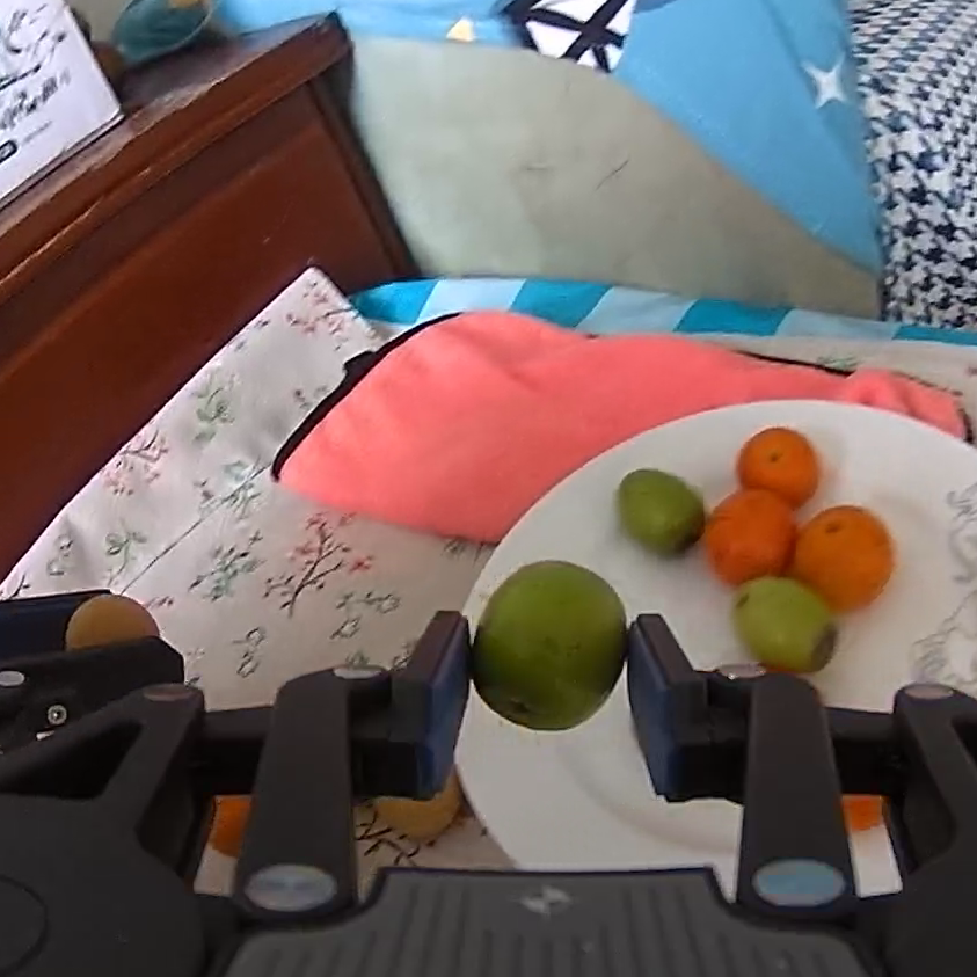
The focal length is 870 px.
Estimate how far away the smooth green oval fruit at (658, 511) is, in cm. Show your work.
Actual size: about 2.7 cm
Opposite edges: (642, 545), (676, 476)
Size in pixels = sqrt((676 - 642)^2 + (545 - 476)^2) = 77 px
Depth = focal length * actual size / size in pixels = 870 * 2.7 / 77 = 30.5 cm
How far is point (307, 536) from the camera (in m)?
0.390
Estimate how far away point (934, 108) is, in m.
0.473
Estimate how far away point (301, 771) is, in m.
0.072
